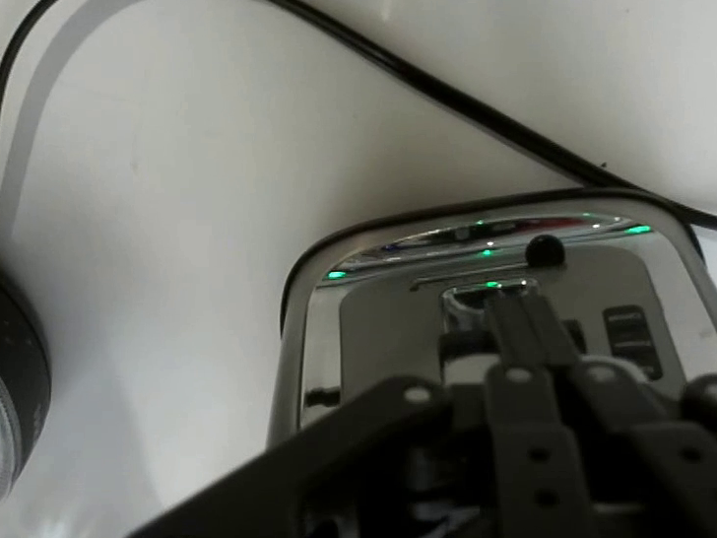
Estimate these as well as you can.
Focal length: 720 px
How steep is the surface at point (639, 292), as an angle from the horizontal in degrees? 86
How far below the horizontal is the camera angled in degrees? 62
